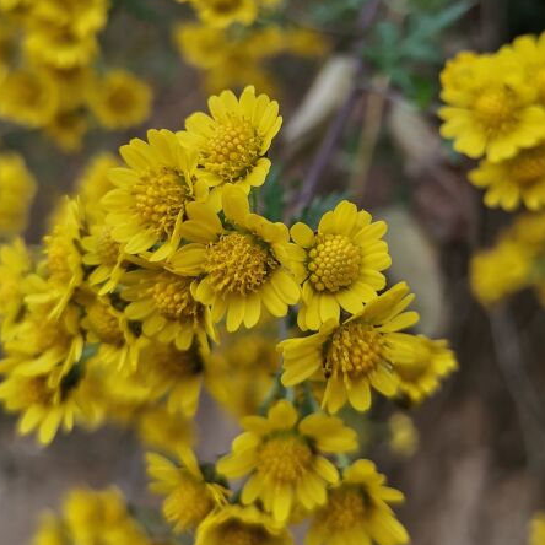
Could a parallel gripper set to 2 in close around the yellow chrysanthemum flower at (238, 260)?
yes
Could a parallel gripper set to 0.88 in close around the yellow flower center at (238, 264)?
yes
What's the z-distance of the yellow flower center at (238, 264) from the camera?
about 16.7 cm
